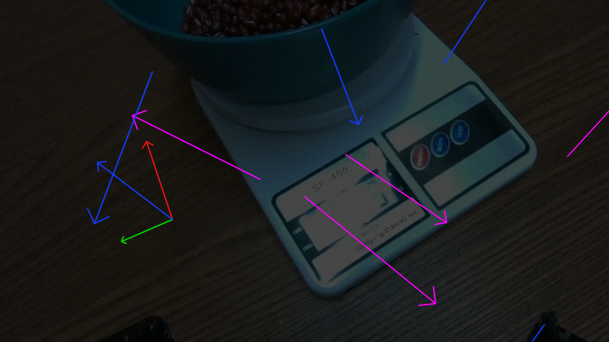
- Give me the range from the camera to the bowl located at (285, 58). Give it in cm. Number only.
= 15.3
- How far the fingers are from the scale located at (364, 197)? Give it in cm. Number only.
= 11.7
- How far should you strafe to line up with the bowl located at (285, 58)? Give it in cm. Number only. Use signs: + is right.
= -2.8
